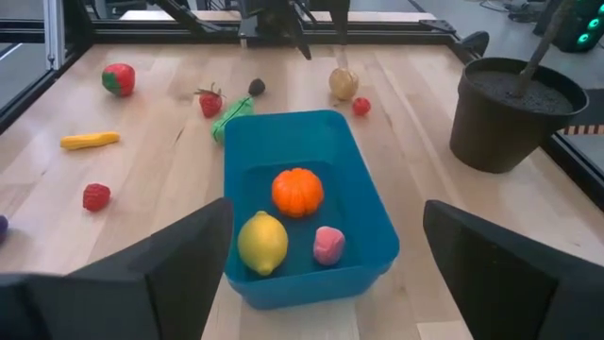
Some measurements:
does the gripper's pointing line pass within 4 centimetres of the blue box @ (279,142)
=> nope
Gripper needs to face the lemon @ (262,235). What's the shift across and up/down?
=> 4.1 centimetres left; 8.4 centimetres down
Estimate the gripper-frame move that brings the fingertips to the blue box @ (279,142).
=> 3.4 centimetres left; 3.9 centimetres down; 24.7 centimetres forward
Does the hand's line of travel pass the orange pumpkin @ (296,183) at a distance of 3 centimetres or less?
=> nope
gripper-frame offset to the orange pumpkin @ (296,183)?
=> 1.4 centimetres left; 6.3 centimetres down; 18.2 centimetres forward
